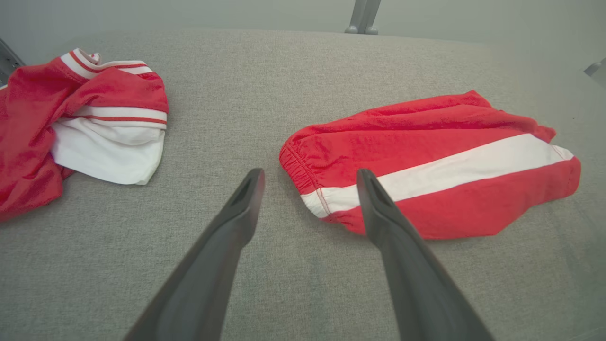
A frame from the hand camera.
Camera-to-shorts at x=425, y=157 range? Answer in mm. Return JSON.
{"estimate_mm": 209}

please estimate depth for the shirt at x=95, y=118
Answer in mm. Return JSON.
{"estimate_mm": 206}

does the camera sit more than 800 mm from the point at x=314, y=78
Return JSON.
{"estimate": false}

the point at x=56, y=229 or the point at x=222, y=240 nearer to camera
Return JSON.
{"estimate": "point at x=222, y=240"}

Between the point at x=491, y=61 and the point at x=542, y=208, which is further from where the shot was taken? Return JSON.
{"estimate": "point at x=491, y=61"}

